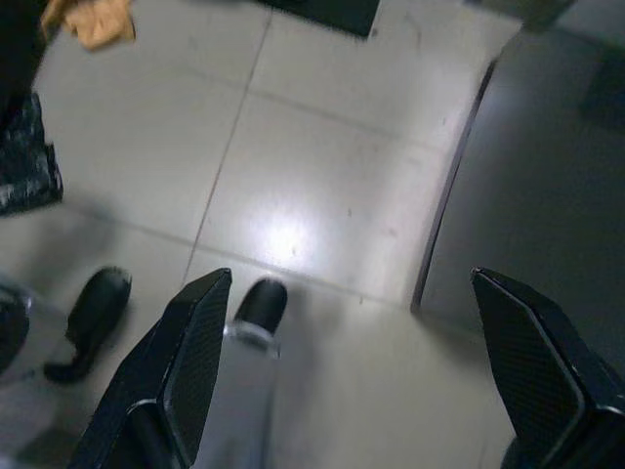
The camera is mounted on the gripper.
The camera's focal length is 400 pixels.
- I'd like the distance from the camera to the spot at column 172, row 149.
A: 27 inches
B: 59 inches
C: 12 inches
- A
- How far away does the spot at column 149, row 101 sit from the point where this was shot?
A: 27 inches
B: 9 inches
C: 16 inches
- A
- does the camera sit more than 20 inches from the spot at column 247, row 89
A: Yes
B: No
- A
- Measure the spot at column 172, row 149 to the spot at column 320, row 33, straight line.
A: 13 inches
B: 19 inches
- A
- The spot at column 157, row 249 is how far from the camera?
A: 26 inches
B: 13 inches
- A
- Quick one: depth of the spot at column 330, row 415?
A: 25 inches
B: 13 inches
C: 7 inches
- A
